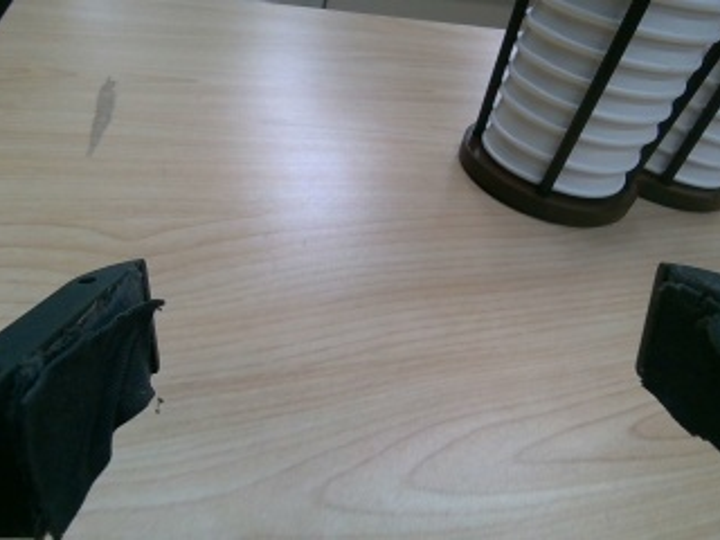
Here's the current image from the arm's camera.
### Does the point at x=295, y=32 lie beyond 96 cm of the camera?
no

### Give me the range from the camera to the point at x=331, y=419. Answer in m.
0.157 m

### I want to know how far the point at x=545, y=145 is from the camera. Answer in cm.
25.7 cm

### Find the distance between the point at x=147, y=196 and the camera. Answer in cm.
22.1 cm

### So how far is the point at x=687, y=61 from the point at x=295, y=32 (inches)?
12.3 in

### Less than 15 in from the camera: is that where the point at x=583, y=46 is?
yes

